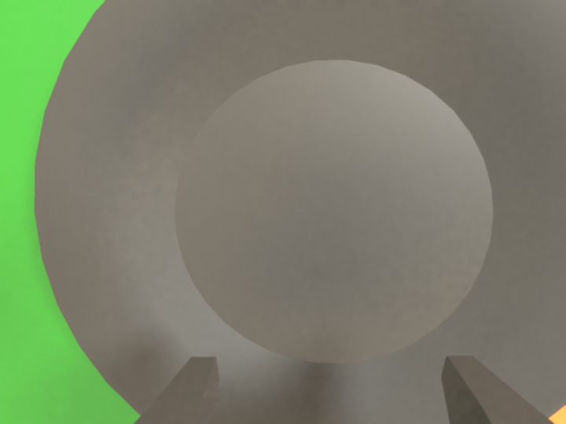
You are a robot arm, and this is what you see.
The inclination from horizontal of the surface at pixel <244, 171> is 0 deg.
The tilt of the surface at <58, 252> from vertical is 64 deg.
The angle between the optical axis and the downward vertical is 16 deg.
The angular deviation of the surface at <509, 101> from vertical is 69 deg.
